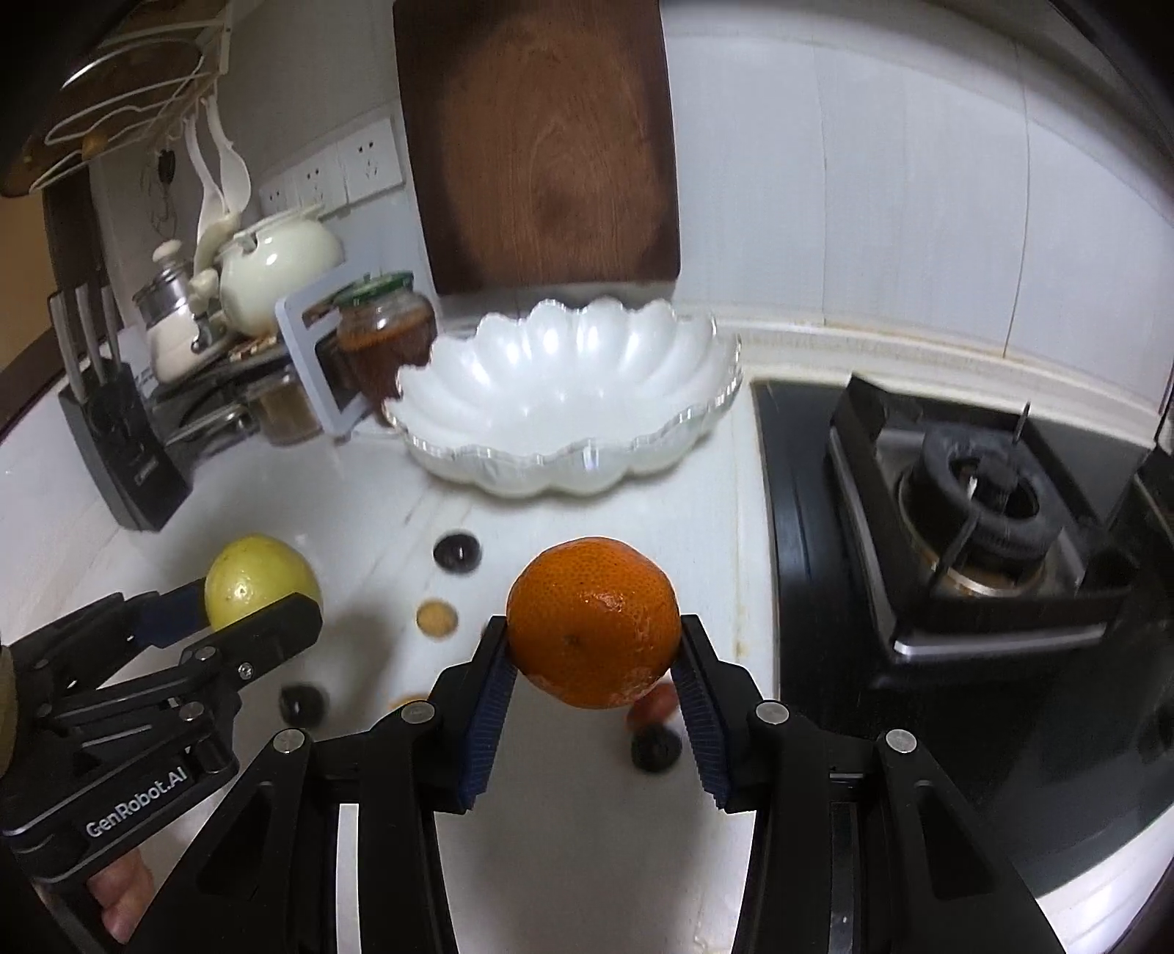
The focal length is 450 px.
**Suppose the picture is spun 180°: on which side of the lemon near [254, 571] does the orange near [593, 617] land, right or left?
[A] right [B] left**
B

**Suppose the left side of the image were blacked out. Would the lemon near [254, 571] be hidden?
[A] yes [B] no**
A

